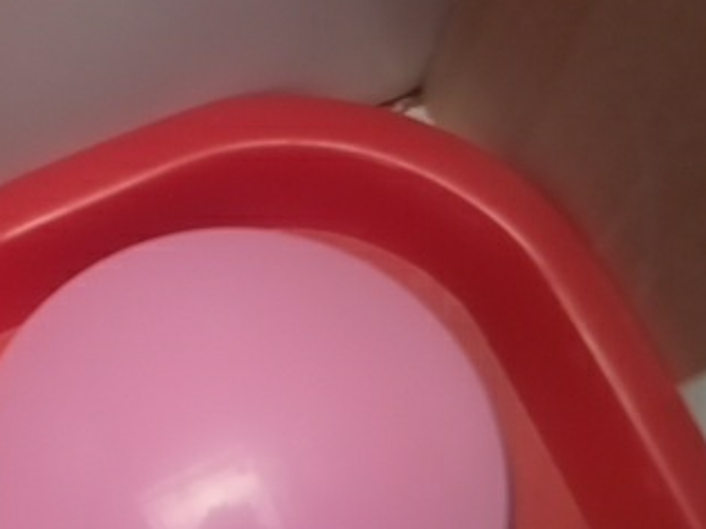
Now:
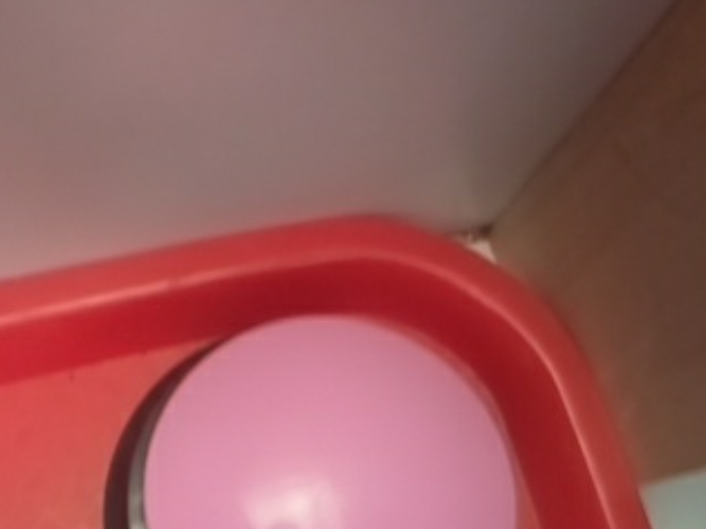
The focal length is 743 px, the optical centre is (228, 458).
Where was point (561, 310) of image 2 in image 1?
[530, 168]
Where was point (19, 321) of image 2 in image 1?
out of view
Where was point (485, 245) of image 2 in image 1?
[420, 108]
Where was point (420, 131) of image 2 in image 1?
out of view
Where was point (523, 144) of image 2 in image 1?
out of view
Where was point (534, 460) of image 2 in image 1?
[530, 376]
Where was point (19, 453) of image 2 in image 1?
out of view
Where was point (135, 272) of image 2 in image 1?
out of view
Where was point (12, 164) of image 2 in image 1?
out of view
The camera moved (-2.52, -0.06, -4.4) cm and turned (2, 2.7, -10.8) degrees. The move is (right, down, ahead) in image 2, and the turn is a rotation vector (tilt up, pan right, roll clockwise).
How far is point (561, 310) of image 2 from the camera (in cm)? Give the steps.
In image 1: (530, 168)
Lens distortion: too large to triangulate
Depth by eye ≈ 17.8 cm
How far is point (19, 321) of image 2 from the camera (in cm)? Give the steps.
In image 1: out of view, so can't triangulate
Depth by eye ≈ 16.4 cm
